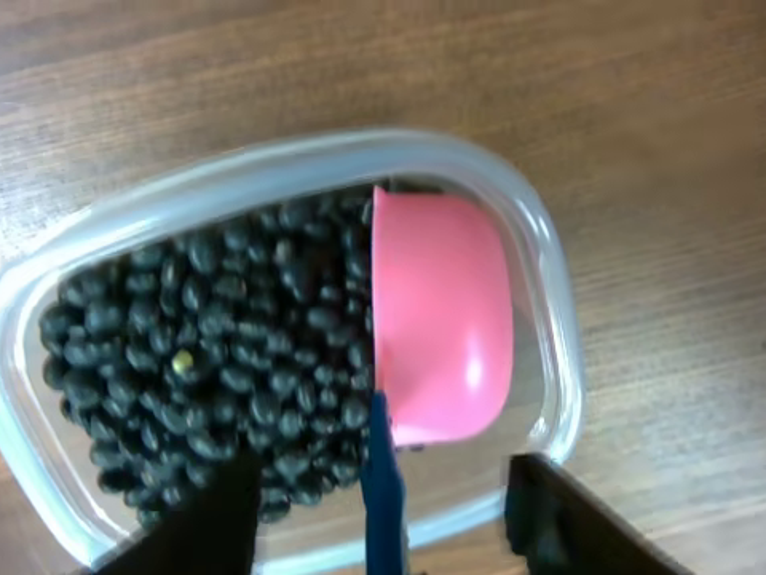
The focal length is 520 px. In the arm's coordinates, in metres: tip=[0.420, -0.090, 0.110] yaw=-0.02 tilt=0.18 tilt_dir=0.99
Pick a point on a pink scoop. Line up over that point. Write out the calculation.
Pink scoop: at (441, 285)
Where the gripper would land: (376, 373)
Offset right in the image ≈ 0.018 m
Offset up in the image ≈ 0.023 m
Image right, in the arm's axes = (cos(yaw), sin(yaw)) = (cos(-0.02), sin(-0.02)) = (1.000, -0.020)
Image up, in the arm's axes = (-sin(yaw), cos(yaw)) = (0.020, 1.000)
Move = offset right · image right + offset up · image up = 0.018 · (1.000, -0.020) + 0.023 · (0.020, 1.000) = (0.018, 0.023) m
Goal = tip + move = (0.420, -0.090) + (0.018, 0.023) = (0.438, -0.067) m
Distance to move = √(0.018² + 0.023²) = 0.029 m
Lined up to begin with (within 0.02 m)? 0.029 ≥ 0.02, so no
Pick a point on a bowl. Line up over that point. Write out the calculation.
Bowl: at (272, 173)
Where the gripper would land: (376, 373)
Offset right in the image ≈ -0.024 m
Offset up in the image ≈ 0.052 m
Image right, in the arm's axes = (cos(yaw), sin(yaw)) = (cos(-0.02), sin(-0.02)) = (1.000, -0.020)
Image up, in the arm's axes = (-sin(yaw), cos(yaw)) = (0.020, 1.000)
Move = offset right · image right + offset up · image up = -0.024 · (1.000, -0.020) + 0.052 · (0.020, 1.000) = (-0.023, 0.052) m
Goal = tip + move = (0.420, -0.090) + (-0.023, 0.052) = (0.397, -0.038) m
Distance to move = √((-0.023)² + 0.052²) = 0.057 m
Lined up to begin with (within 0.02 m)? 0.057 ≥ 0.02, so no
